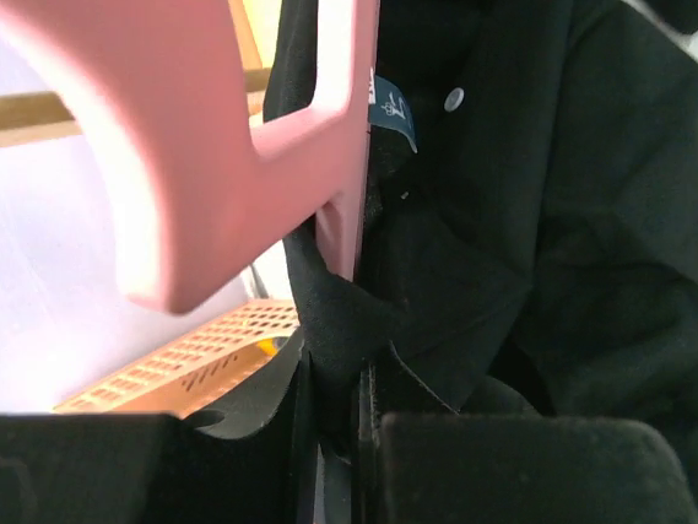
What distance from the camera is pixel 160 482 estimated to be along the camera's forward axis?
0.031 m

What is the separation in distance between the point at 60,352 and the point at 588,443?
0.593 meters

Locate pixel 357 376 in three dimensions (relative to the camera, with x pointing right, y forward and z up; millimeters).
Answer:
(2, 96, -23)

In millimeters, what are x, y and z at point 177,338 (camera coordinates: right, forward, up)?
(-217, 613, -96)

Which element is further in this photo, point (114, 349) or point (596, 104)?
point (114, 349)

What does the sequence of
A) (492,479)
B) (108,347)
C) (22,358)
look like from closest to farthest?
(492,479) < (22,358) < (108,347)

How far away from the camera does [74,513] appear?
30 mm

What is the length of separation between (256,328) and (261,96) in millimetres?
291

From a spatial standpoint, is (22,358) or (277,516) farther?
(22,358)

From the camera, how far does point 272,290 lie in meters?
0.651

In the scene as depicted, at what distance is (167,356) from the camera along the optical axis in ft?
1.824

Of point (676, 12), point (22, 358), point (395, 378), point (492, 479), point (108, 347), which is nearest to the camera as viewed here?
point (492, 479)

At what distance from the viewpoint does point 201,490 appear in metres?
0.034

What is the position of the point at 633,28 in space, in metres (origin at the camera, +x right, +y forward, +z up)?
(0.148, 0.244, 0.121)

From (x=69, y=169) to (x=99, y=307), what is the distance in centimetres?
15.5

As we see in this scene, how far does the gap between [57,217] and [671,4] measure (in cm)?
57.1

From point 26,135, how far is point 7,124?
2.2 centimetres

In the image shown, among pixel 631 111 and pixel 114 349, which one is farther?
pixel 114 349

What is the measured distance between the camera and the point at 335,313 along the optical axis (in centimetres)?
10.0

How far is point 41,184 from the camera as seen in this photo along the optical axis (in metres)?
0.516

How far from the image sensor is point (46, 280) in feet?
1.685

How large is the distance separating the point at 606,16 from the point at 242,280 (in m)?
0.547

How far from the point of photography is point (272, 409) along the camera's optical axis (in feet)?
0.257
